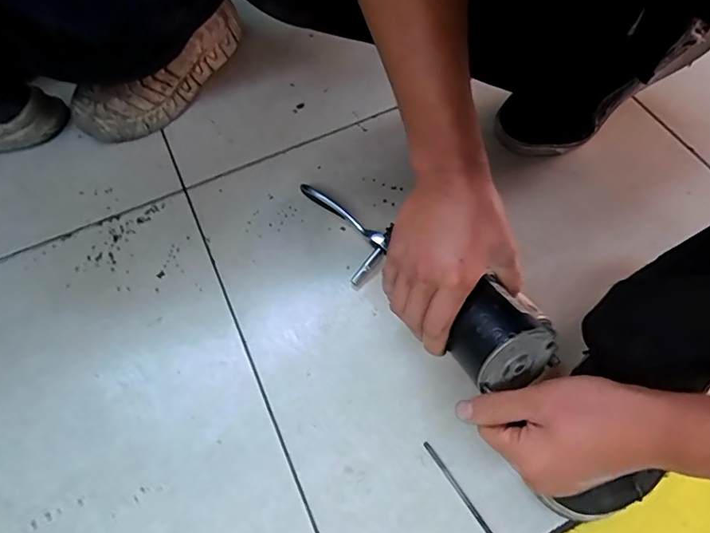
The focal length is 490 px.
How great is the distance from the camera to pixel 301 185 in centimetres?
61.5

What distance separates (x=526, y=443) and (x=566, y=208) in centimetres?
36.0

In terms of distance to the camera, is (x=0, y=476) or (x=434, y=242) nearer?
(x=434, y=242)

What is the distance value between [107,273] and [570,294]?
0.529 metres

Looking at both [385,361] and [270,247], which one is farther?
[270,247]

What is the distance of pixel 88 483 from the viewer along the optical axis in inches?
18.29

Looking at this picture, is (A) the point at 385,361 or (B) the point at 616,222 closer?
(A) the point at 385,361

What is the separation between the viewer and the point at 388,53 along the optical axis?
14.68 inches

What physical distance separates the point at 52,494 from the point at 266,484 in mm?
199

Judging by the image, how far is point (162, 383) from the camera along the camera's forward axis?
0.506m

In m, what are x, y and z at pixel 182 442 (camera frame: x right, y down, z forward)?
(-0.167, 0.170, 0.476)

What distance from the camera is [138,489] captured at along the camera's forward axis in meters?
0.460

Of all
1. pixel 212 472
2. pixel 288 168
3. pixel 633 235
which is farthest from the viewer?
pixel 288 168

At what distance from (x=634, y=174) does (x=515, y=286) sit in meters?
0.314

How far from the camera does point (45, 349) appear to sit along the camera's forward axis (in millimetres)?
535

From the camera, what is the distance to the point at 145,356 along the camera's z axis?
0.522 meters

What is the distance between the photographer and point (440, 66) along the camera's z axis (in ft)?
1.181

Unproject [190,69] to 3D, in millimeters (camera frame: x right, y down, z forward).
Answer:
(-225, -270, 680)

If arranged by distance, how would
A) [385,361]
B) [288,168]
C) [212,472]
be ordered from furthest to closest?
[288,168]
[385,361]
[212,472]

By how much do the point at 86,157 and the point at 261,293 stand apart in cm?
31.8

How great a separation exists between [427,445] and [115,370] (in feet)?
1.086

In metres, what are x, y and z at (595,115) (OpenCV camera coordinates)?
(0.289, -0.181, 0.583)

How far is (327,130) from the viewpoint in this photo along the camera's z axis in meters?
0.670
